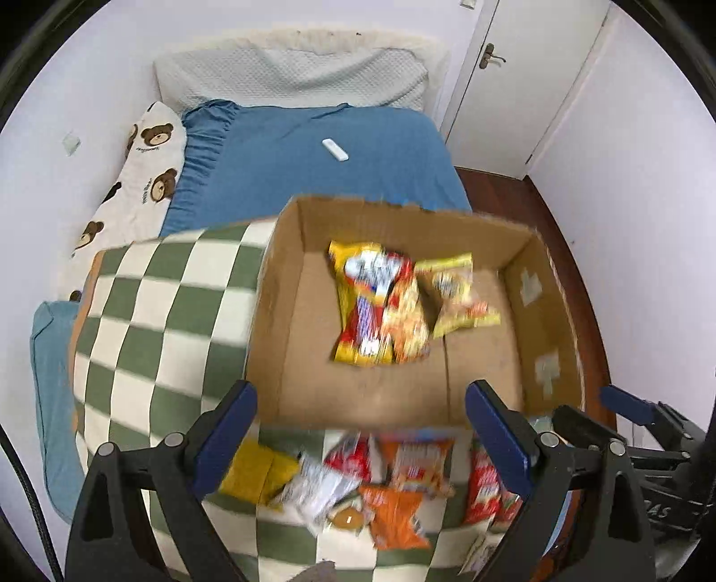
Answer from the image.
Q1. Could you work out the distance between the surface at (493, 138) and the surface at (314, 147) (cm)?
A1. 123.1 cm

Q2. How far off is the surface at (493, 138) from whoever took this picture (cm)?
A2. 140.3 cm

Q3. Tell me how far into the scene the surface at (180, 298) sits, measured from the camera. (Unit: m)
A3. 0.303 m

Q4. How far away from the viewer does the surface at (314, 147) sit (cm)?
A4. 93.3 cm

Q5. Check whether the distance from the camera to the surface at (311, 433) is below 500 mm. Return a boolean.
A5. True

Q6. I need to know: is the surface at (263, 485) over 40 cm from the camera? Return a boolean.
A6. False

